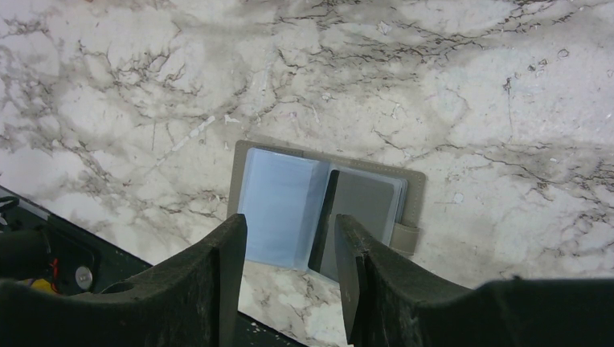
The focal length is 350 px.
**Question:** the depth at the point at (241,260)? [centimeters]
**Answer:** 13.4 centimeters.

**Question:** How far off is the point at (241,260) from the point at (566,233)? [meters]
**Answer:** 0.216 meters.

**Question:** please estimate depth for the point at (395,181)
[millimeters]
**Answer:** 252 millimeters.

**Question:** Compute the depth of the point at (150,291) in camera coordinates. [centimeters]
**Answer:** 6.8 centimeters.

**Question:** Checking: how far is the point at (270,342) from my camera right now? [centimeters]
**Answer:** 31.9 centimeters.

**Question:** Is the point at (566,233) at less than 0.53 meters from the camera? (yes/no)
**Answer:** Yes.

